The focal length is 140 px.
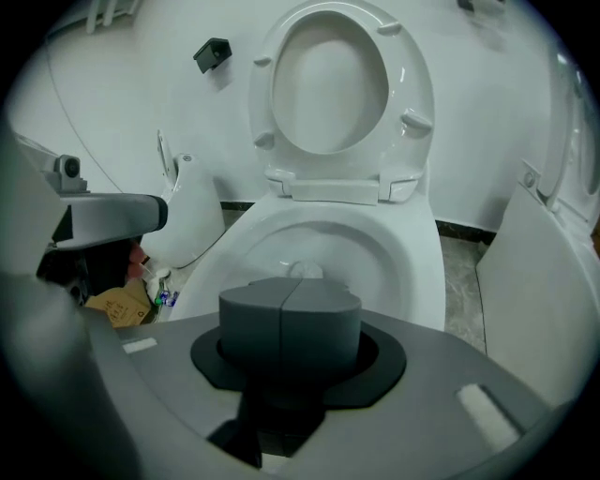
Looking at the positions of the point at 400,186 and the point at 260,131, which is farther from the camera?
the point at 260,131

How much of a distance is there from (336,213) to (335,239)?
3.75 inches

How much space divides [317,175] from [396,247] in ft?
0.65

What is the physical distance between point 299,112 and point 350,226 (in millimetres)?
275

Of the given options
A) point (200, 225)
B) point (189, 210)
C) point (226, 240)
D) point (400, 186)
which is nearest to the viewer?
point (400, 186)

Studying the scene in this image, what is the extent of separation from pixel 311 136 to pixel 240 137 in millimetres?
669

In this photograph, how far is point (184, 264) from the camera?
81.2 centimetres

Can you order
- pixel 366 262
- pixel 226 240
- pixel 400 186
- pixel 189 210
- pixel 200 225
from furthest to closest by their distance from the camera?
pixel 200 225, pixel 189 210, pixel 366 262, pixel 226 240, pixel 400 186

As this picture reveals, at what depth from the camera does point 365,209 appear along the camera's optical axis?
9.45 inches

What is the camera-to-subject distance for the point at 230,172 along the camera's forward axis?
3.017 feet

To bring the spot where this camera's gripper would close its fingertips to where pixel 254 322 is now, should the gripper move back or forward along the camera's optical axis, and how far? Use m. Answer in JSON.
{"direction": "back", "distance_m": 0.052}

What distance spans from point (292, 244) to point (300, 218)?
0.08 m

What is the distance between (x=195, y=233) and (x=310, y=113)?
91.3 cm

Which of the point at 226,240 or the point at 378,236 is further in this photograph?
the point at 226,240

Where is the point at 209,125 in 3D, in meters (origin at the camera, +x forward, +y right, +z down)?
(0.683, -0.592, -0.723)

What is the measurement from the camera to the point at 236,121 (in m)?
0.63

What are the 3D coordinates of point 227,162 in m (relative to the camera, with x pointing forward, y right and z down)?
(0.864, -0.514, -0.517)

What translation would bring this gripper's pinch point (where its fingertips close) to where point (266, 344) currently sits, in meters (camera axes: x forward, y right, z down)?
(-0.052, -0.008, -0.004)

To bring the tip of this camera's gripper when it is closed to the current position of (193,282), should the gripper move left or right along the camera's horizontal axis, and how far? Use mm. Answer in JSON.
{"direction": "left", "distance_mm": 161}

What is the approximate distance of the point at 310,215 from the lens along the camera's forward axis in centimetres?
29.4

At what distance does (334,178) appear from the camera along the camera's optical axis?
0.26 metres

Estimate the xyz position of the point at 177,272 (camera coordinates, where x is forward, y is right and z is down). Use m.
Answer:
(0.797, -0.868, 0.257)

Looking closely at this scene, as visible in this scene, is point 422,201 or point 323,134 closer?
point 422,201

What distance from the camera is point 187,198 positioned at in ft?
2.22

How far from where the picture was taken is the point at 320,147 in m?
0.28

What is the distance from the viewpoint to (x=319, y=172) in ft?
0.88

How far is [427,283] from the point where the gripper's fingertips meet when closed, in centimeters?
15.1
